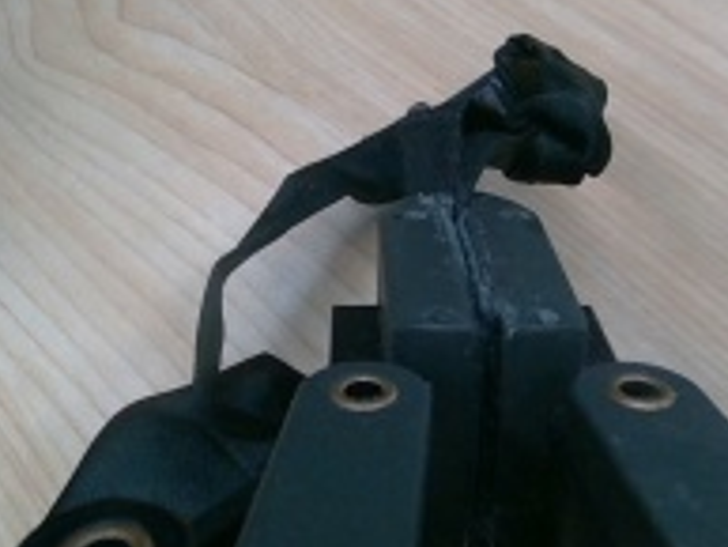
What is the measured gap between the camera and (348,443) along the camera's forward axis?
6.5cm

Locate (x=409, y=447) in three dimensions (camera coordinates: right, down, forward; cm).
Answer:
(0.4, 1.3, 6.5)

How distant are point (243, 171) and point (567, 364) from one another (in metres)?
0.121

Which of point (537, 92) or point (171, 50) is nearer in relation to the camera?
point (537, 92)

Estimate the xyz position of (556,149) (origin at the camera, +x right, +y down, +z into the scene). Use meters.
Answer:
(0.033, -0.021, 0.138)

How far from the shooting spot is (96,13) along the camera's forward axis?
0.746 ft

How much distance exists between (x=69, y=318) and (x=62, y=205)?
32mm

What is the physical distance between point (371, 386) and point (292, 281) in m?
0.095

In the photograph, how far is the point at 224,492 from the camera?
7.2cm

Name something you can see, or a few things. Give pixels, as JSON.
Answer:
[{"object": "black bow tie", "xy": [545, 111]}]

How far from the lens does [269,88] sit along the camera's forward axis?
0.661 feet

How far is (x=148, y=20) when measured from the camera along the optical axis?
223mm

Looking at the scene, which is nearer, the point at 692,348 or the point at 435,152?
the point at 435,152

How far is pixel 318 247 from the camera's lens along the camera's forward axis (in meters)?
0.171

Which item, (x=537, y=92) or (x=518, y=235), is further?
(x=537, y=92)

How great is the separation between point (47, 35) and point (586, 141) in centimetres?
15.8

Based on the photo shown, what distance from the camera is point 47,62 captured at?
217mm

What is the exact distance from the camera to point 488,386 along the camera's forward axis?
83 mm
